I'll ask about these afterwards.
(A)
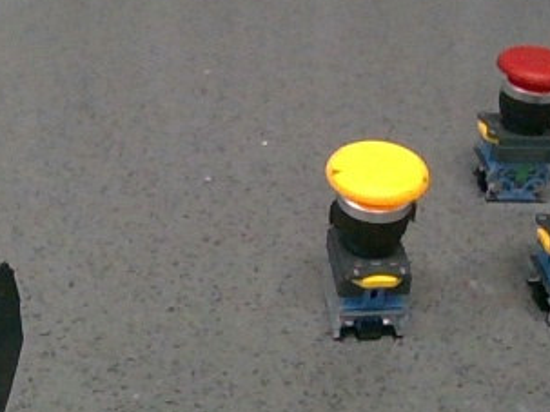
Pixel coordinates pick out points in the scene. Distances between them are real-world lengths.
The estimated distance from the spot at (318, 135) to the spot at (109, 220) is 14.3 centimetres.
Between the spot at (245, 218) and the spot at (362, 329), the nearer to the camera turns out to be the spot at (362, 329).
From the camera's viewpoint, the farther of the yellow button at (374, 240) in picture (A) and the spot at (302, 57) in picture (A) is the spot at (302, 57) in picture (A).
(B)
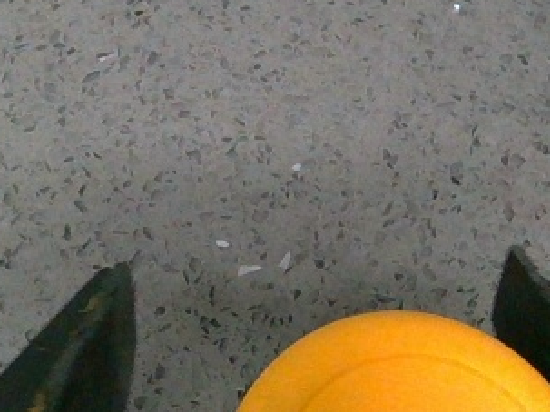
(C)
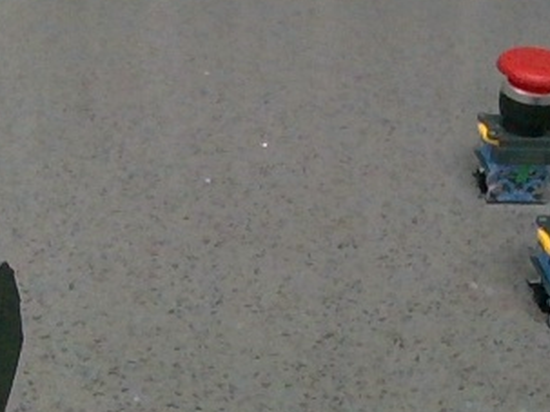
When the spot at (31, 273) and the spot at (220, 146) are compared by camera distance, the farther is the spot at (220, 146).
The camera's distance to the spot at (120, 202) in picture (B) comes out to 15.7 centimetres.
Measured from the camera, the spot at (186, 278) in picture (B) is 15.3 centimetres away.
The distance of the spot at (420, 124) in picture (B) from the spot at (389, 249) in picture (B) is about 3.2 centimetres.
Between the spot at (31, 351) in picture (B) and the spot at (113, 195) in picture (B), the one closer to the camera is the spot at (31, 351) in picture (B).
